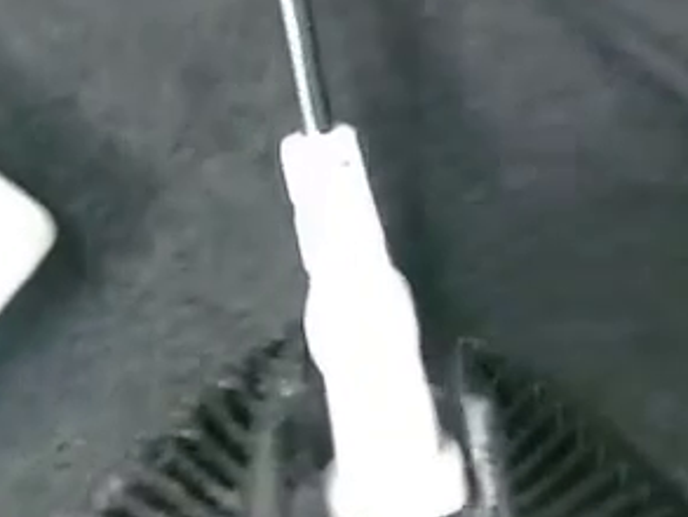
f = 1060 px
Measure how far the held plug located at <367, 360> and point <221, 137> are from each other. Use centimetres. Reply in plain English. Roughly 3.0 cm.
From this vantage point, how far off is the held plug located at <367, 360>? Use centimetres. Reply in plain English. About 11.2 cm.
How far from the camera would you say point <609, 318> is? Use centimetres. Reply in plain English. 12.4 cm or so.
camera to point <639, 123> distance pls
Use centimetres. Reply in plain English. Approximately 11.3 cm.
